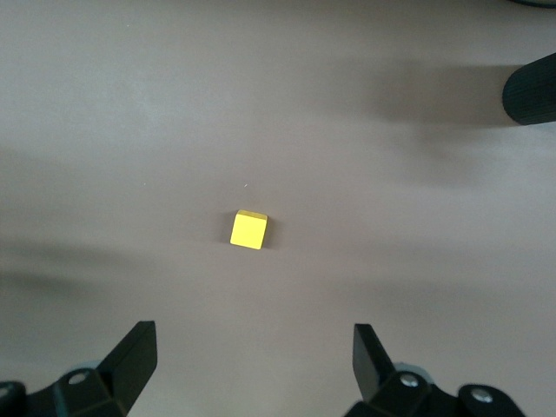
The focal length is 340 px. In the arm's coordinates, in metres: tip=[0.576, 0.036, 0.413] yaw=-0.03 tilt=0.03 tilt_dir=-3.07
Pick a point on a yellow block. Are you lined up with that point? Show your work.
Yellow block: pixel (249, 225)
Where the gripper would land: (277, 215)
Gap right in the image ≈ -0.044 m
Gap up in the image ≈ -0.008 m
Image right, in the arm's axes = (cos(yaw), sin(yaw)) = (cos(-0.03), sin(-0.03)) = (1.000, -0.030)
Image up, in the arm's axes = (-sin(yaw), cos(yaw)) = (0.030, 1.000)
Move = gap right × image right + gap up × image up = -0.044 × (1.000, -0.030) + (-0.008) × (0.030, 1.000) = (-0.044, -0.007) m
Target = tip + move = (0.576, 0.036) + (-0.044, -0.007) = (0.532, 0.029) m
Length of the move = √((-0.044)² + (-0.007)²) = 0.045 m
Lined up (within 0.02 m)? 0.045 ≥ 0.02, so no
